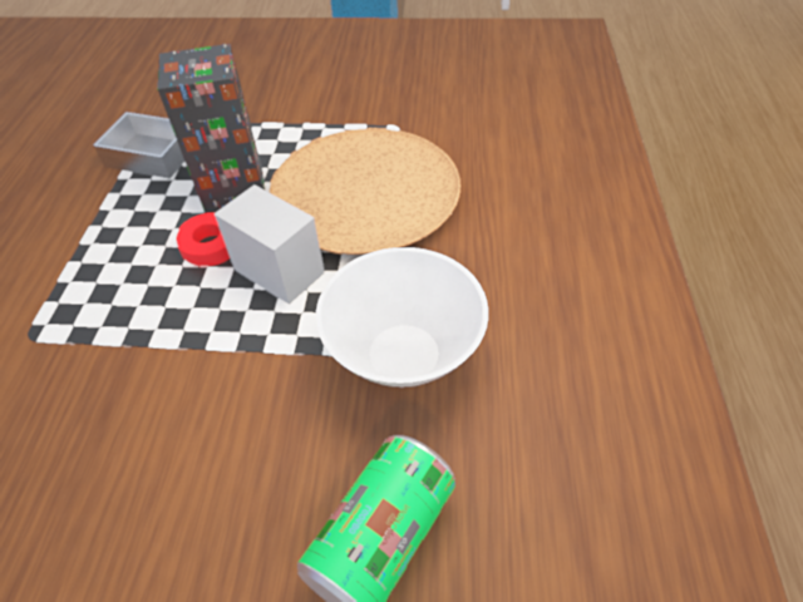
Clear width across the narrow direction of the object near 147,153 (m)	0.070
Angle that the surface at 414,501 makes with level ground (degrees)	35
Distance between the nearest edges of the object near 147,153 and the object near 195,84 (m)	0.046
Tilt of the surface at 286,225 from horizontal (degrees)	0
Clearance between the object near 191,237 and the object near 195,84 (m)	0.016
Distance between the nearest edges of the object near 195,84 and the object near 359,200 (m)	0.005
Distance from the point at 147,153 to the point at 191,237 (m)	0.160
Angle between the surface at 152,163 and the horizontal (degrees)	90
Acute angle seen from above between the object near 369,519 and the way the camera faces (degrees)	35
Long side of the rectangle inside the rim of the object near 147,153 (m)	0.093
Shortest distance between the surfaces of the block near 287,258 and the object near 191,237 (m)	0.018
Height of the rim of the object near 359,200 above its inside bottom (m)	0.015
